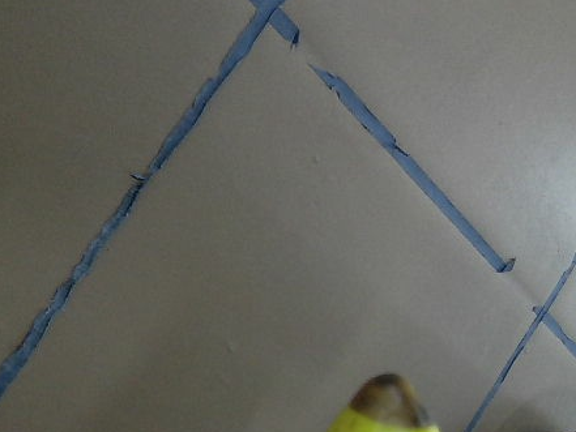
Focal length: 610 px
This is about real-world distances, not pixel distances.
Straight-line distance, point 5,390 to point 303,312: 17.6 cm.
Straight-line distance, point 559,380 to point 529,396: 4.9 cm.
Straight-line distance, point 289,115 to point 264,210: 5.6 cm.
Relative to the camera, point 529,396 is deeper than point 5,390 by 28.6 cm.
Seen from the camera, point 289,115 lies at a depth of 34.5 cm.
